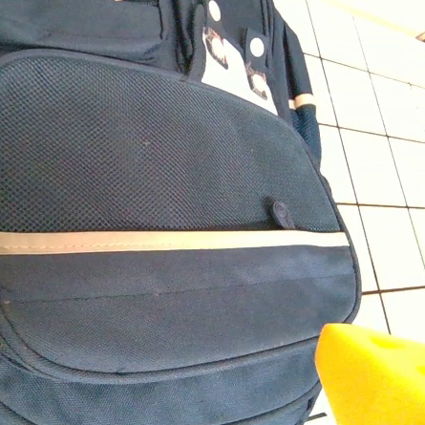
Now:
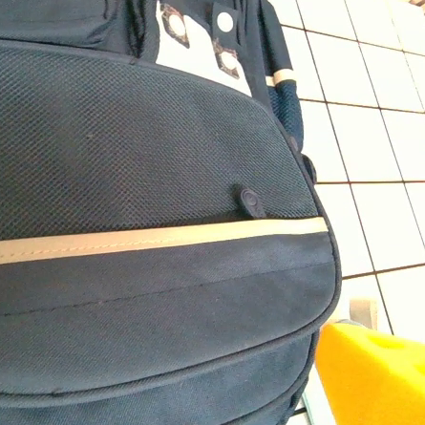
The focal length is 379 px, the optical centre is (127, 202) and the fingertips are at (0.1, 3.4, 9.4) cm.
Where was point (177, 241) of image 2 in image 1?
[219, 244]
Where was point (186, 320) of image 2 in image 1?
[229, 316]
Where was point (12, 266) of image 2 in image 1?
[81, 256]
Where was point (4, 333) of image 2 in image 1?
[75, 315]
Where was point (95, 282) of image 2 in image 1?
[150, 275]
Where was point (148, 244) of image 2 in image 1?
[195, 245]
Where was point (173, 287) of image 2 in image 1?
[217, 286]
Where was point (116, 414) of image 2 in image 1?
[161, 398]
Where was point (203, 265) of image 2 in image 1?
[242, 267]
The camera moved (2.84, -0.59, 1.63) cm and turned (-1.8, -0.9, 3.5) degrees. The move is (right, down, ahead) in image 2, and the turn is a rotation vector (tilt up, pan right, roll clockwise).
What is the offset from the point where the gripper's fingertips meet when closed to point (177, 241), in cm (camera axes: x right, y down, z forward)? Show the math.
Match in image 1: (219, 244)
Lens distortion: small
Without the rotation = (219, 244) rotated by (1.8, 0.9, -3.5) degrees = (227, 226)
Disparity in x = 227 - 177 = 50 px
Pixels from centre = 227 - 127 = 100 px
Depth = (focal length × move right - pixels from centre × move ahead) / disparity = (379 × 2.84 - 100 × 1.63) / 50 = (1076.36 - 163) / 50 = 913.36 / 50 = 18.3 cm
Right of the camera = (x - centre x) × depth / focal length = (177 - 127) × 18.3 / 379 = 2.4 cm
Down from the camera = (y - centre y) × depth / focal length = (241 - 202) × 18.3 / 379 = 1.9 cm
Offset = (right, down, depth) - fingertips = (2.4, 1.9, 18.3) - (0.1, 3.4, 9.4) = (2.3, -1.5, 8.9) cm
If I closed now, would that point be between the fingertips? no
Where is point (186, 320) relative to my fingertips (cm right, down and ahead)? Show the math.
Match in image 1: (229, 316)
Lens distortion: small
Without the rotation = (229, 316) rotated by (1.8, 0.9, -3.5) degrees = (241, 297)
Disparity in x = 241 - 186 = 55 px
Pixels from centre = 241 - 127 = 114 px
Depth = (focal length × move right - pixels from centre × move ahead) / disparity = (379 × 2.84 - 114 × 1.63) / 55 = (1076.36 - 185.82) / 55 = 890.54 / 55 = 16.2 cm
Right of the camera = (x - centre x) × depth / focal length = (186 - 127) × 16.2 / 379 = 2.5 cm
Down from the camera = (y - centre y) × depth / focal length = (320 - 202) × 16.2 / 379 = 5.0 cm
Offset = (right, down, depth) - fingertips = (2.5, 5.0, 16.2) - (0.1, 3.4, 9.4) = (2.4, 1.6, 6.8) cm
If I closed now, would that point be between the fingertips? no
